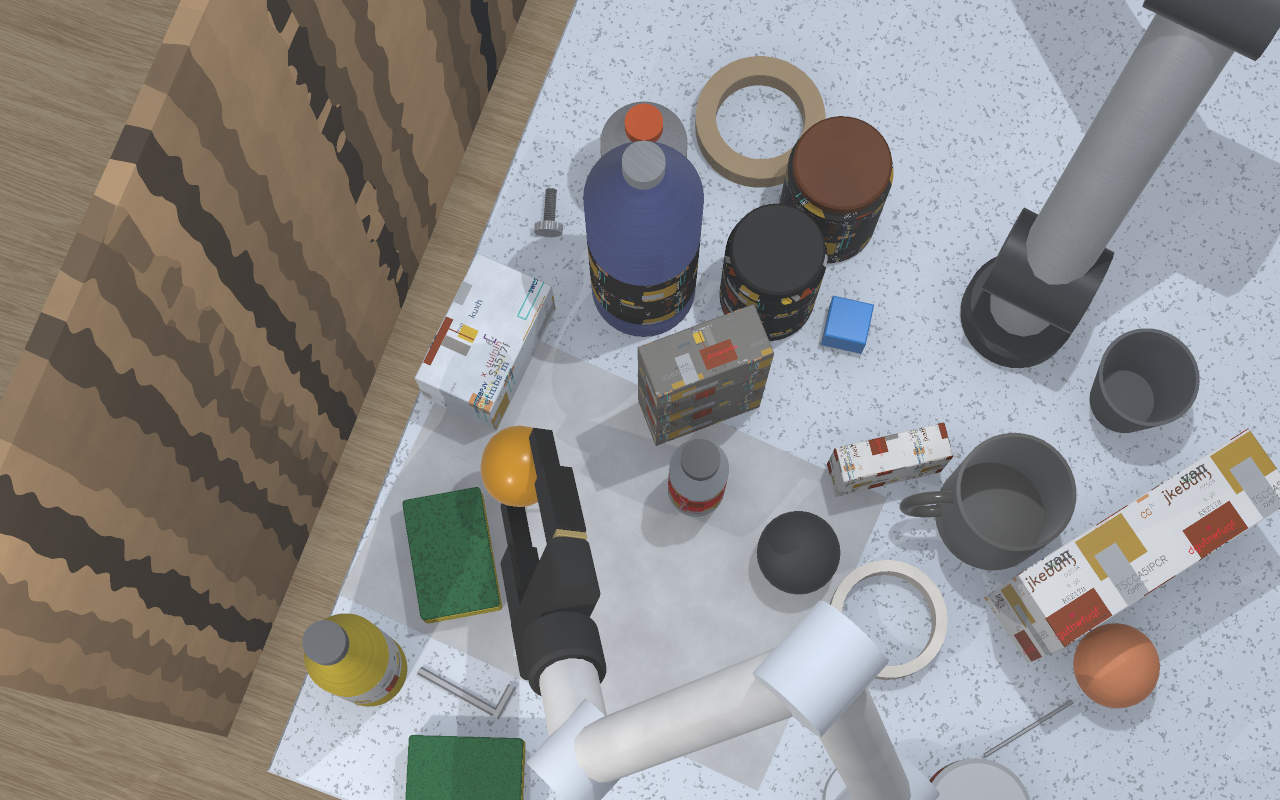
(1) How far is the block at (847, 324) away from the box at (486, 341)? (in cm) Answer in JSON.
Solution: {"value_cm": 30}
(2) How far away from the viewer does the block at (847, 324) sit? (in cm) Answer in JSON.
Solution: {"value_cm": 158}
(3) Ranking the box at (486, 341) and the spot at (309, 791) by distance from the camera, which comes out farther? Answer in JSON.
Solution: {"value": "spot at (309, 791)"}
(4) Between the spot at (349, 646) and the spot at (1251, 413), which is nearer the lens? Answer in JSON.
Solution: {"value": "spot at (349, 646)"}
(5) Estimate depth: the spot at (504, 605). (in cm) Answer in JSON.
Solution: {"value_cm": 156}
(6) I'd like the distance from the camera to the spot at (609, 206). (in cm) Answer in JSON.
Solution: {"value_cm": 136}
